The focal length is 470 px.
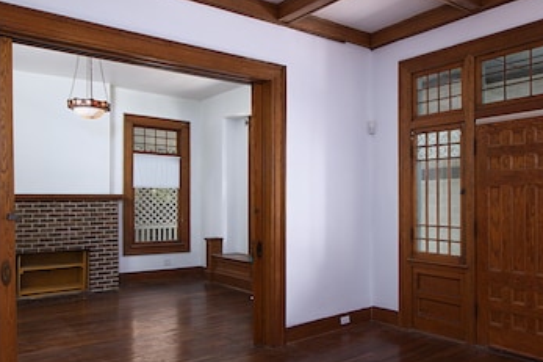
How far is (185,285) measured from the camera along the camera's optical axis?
7610 mm

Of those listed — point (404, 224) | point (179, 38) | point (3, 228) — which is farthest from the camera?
point (404, 224)

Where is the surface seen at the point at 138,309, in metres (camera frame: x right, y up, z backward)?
(-1.59, -1.60, -6.03)

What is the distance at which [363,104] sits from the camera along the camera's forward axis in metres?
5.17

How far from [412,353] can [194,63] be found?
309 cm

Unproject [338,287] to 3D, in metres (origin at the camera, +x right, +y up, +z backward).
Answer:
(0.73, -1.12, -4.82)

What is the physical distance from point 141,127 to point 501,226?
618 centimetres

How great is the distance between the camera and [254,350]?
423 cm

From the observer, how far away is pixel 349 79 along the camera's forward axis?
506 centimetres

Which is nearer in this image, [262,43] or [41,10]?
[41,10]

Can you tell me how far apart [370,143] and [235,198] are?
3572 mm

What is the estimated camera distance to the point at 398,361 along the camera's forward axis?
374 centimetres

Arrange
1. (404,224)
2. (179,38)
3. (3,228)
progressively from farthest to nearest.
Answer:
1. (404,224)
2. (179,38)
3. (3,228)

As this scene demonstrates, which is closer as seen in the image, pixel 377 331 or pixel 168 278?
pixel 377 331

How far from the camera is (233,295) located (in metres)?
6.74

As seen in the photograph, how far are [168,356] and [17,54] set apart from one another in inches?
171

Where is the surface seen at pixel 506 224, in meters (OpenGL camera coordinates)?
(2.05, -0.38, -3.80)

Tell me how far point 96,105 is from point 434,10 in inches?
168

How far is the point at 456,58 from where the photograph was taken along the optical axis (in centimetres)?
429

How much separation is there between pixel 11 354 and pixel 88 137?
4.89 metres

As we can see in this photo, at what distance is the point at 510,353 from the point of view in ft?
12.1

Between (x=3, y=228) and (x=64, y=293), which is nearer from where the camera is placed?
(x=3, y=228)

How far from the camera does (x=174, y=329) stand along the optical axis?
5.00 metres
